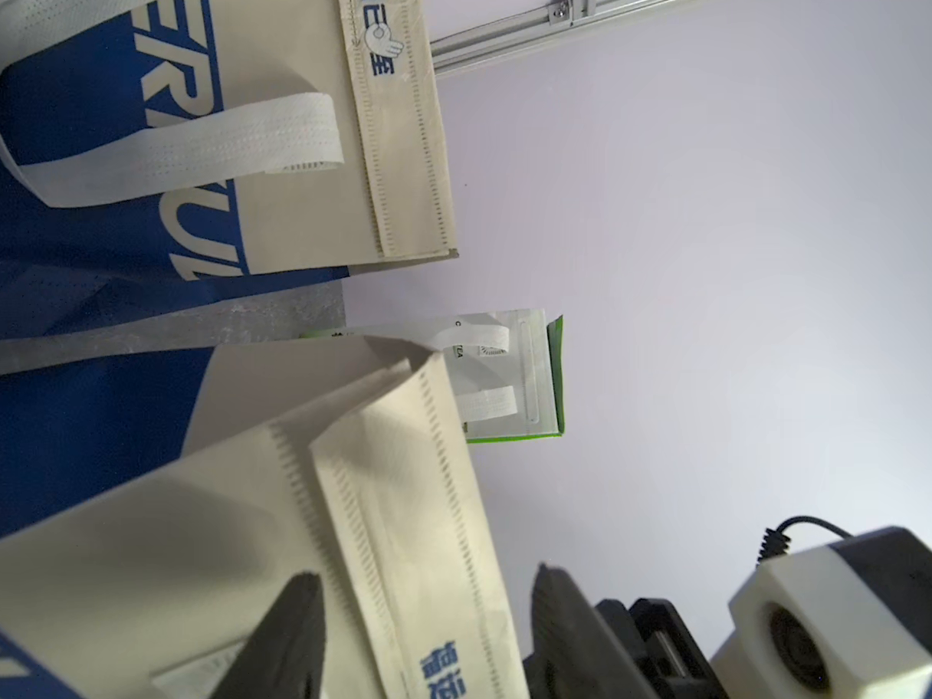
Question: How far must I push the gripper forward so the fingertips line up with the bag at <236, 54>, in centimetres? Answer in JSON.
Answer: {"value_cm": 16.9}

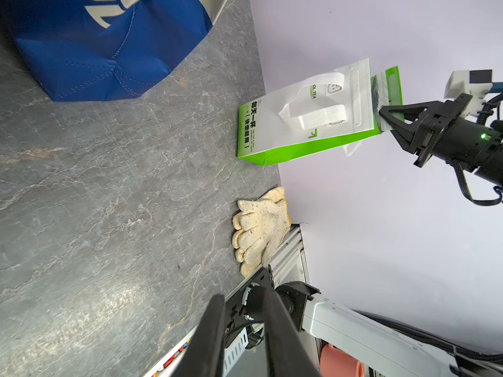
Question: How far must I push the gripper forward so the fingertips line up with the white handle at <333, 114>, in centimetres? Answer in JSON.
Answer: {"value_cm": 29.7}

